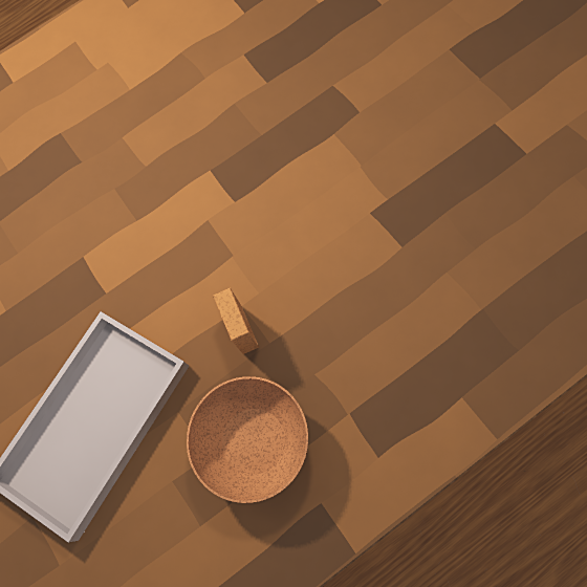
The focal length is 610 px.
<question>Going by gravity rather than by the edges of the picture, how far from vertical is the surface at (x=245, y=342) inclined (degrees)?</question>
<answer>0</answer>
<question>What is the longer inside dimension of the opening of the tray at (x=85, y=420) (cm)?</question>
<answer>20.6</answer>
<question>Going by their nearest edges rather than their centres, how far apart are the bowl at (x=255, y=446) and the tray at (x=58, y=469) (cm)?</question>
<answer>5.1</answer>
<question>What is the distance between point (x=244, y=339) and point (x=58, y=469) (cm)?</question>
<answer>25.5</answer>
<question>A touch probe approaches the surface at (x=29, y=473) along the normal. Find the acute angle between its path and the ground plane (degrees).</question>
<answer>90</answer>
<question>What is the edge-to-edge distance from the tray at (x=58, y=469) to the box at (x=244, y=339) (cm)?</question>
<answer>6.2</answer>
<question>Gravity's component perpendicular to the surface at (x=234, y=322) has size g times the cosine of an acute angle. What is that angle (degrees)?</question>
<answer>0</answer>
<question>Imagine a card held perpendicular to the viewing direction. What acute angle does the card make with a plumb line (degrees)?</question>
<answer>71</answer>
